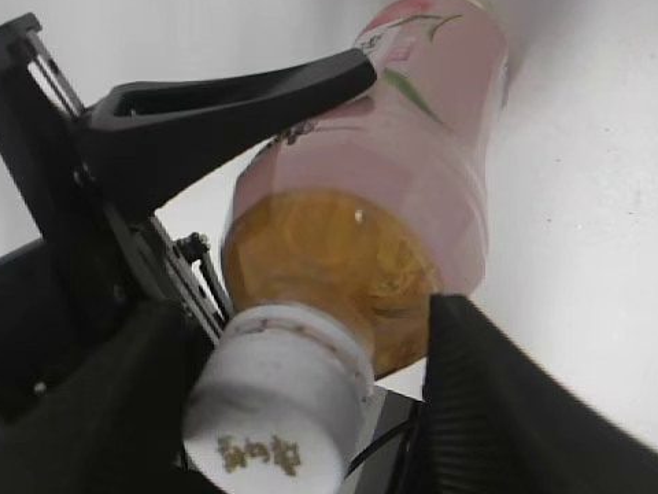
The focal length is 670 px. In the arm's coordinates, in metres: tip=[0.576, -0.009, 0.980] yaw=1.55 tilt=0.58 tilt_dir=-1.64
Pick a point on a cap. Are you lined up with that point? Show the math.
Cap: at (277, 404)
Where the gripper would land: (307, 348)
Error right in the picture ≈ 0.004 m
Error up in the picture ≈ 0.000 m
Picture right, in the arm's axes = (cos(yaw), sin(yaw)) = (cos(1.55), sin(1.55)) = (0.021, 1.000)
Picture up, in the arm's axes = (-sin(yaw), cos(yaw)) = (-1.000, 0.021)
Move = error right × picture right + error up × picture up = 0.004 × (0.021, 1.000) + 0.000 × (-1.000, 0.021) = (0.000, 0.004) m
Target = tip + move = (0.576, -0.009) + (0.000, 0.004) = (0.576, -0.005) m
Distance to move = √(0.000² + 0.004²) = 0.004 m
Lined up (within 0.02 m)? 0.004 < 0.02, so yes
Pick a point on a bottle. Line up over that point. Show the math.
Bottle: at (407, 177)
Where the gripper would land: (307, 348)
Error right in the picture ≈ 0.000 m
Error up in the picture ≈ 0.019 m
Picture right, in the arm's axes = (cos(yaw), sin(yaw)) = (cos(1.55), sin(1.55)) = (0.021, 1.000)
Picture up, in the arm's axes = (-sin(yaw), cos(yaw)) = (-1.000, 0.021)
Move = error right × picture right + error up × picture up = 0.000 × (0.021, 1.000) + 0.019 × (-1.000, 0.021) = (-0.019, 0.000) m
Target = tip + move = (0.576, -0.009) + (-0.019, 0.000) = (0.557, -0.009) m
Distance to move = √((-0.019)² + 0.000²) = 0.019 m
Lined up before moving (within 0.02 m)? 0.019 < 0.02, so yes
